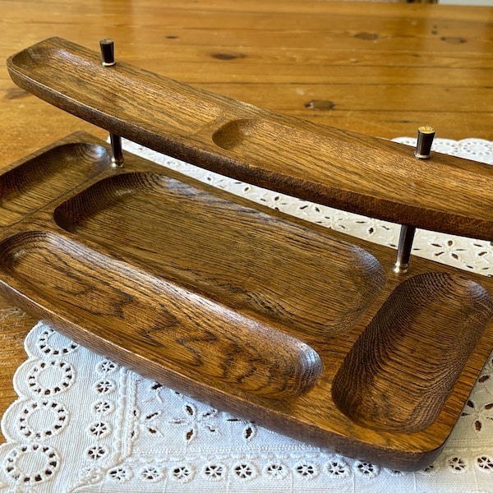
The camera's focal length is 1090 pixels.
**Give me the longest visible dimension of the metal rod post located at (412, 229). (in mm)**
roughly 85 millimeters

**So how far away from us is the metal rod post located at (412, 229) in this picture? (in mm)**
roughly 625 millimeters

